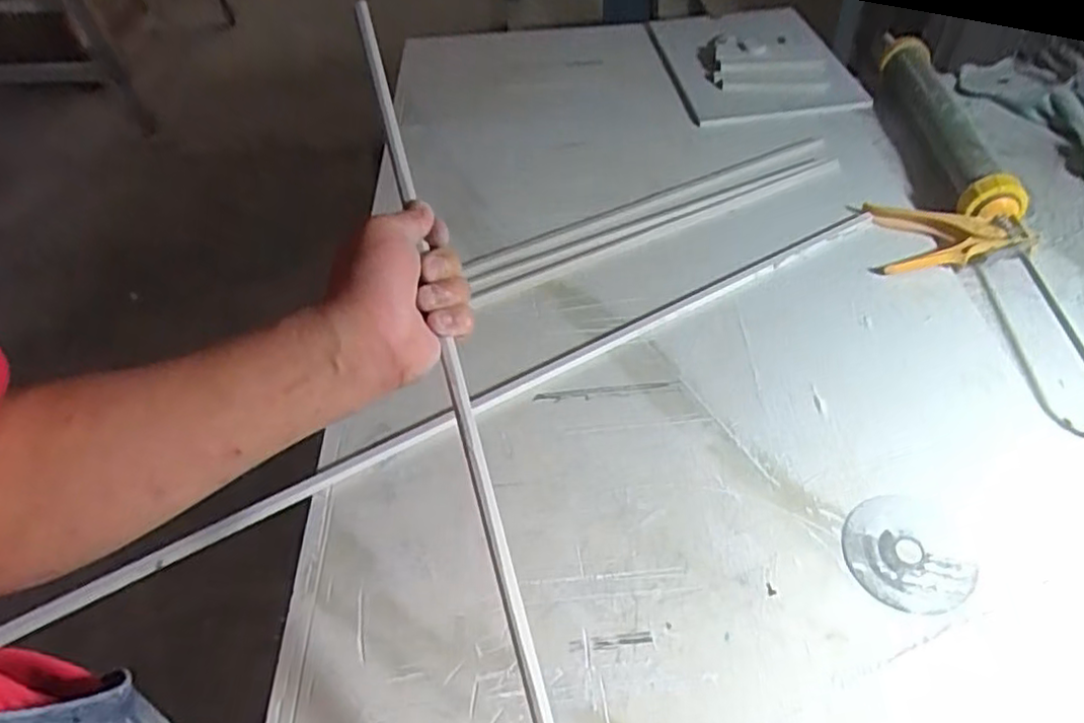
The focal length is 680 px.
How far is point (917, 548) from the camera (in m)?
0.505
